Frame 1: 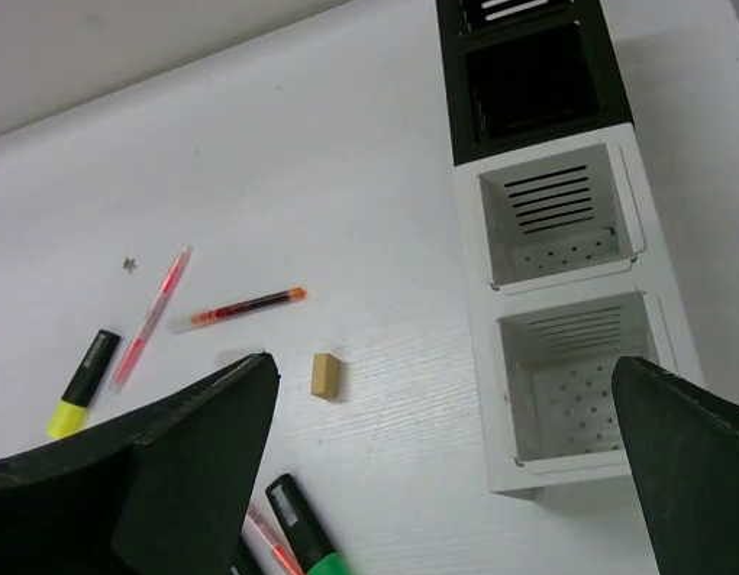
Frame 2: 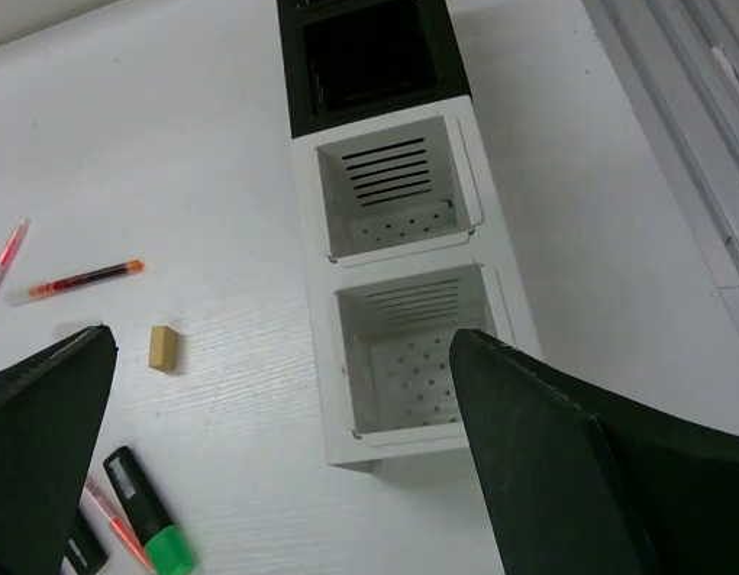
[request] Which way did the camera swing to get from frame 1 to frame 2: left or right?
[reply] right
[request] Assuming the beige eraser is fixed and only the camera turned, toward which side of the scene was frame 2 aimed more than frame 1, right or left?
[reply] right
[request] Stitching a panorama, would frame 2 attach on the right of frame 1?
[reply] yes
